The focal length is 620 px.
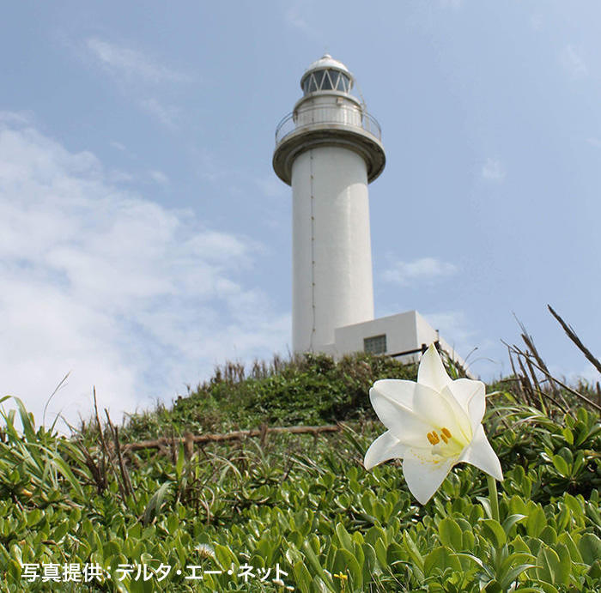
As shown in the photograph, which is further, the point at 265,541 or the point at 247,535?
the point at 247,535

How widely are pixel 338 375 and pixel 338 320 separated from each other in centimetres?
619

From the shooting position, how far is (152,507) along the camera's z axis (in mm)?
2730

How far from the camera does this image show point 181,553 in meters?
1.89

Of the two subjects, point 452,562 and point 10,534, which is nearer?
point 452,562

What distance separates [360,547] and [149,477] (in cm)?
224

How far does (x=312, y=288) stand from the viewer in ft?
58.4

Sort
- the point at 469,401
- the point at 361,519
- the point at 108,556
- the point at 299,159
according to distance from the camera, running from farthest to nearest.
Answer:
the point at 299,159 > the point at 361,519 > the point at 108,556 > the point at 469,401

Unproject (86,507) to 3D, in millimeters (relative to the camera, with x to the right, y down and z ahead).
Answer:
(-1049, 1034, 3018)

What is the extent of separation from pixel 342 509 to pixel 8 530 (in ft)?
4.33

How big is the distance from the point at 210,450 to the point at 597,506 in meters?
3.40

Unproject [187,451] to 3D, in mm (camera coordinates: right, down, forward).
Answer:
(-709, 975, 3869)

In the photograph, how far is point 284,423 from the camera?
9484mm

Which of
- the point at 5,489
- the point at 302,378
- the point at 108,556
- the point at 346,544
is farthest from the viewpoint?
the point at 302,378

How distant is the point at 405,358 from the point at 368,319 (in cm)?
417

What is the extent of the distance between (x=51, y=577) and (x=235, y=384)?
11279 mm

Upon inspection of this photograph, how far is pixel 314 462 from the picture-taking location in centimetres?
380

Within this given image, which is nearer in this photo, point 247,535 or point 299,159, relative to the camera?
point 247,535

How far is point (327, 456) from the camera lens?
11.1 feet

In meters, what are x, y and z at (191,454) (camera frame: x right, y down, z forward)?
(-0.66, 0.95, 3.71)

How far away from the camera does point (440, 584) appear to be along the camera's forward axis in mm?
1350

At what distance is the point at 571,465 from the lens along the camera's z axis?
2338 millimetres

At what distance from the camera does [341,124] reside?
744 inches
